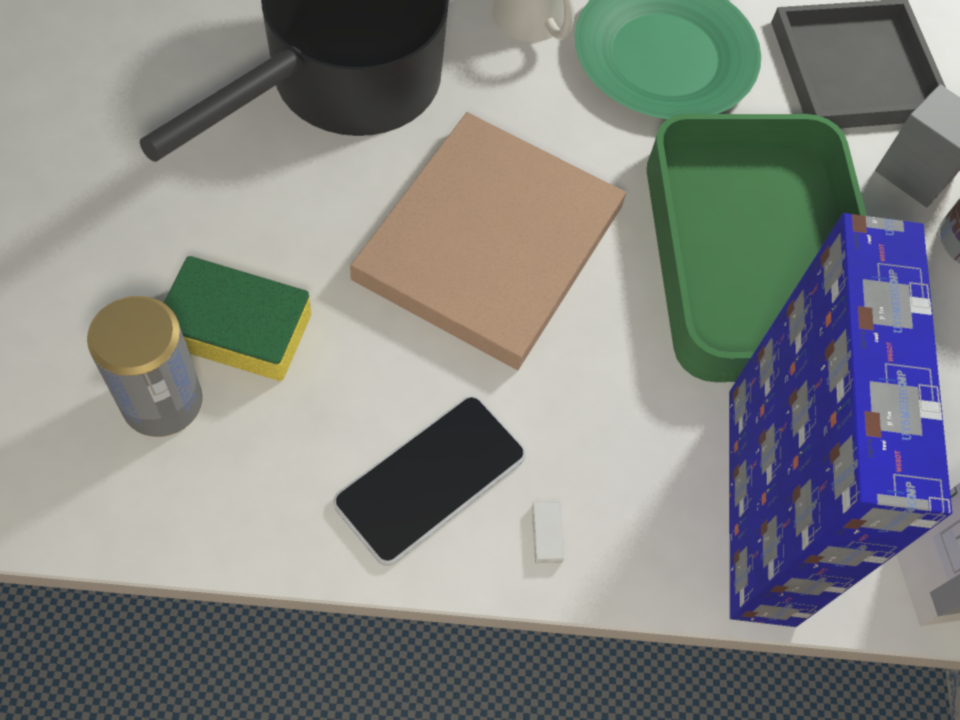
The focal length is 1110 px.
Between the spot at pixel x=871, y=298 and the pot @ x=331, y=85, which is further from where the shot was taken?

The pot @ x=331, y=85.

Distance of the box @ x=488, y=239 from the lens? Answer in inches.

38.7 inches.

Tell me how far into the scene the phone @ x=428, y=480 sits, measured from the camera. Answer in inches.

35.2 inches.

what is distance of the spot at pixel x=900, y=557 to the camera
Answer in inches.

35.3 inches.

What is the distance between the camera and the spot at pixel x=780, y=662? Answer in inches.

59.2 inches.

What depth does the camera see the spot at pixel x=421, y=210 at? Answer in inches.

39.0 inches.

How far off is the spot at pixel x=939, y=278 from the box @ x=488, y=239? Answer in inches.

16.7 inches.

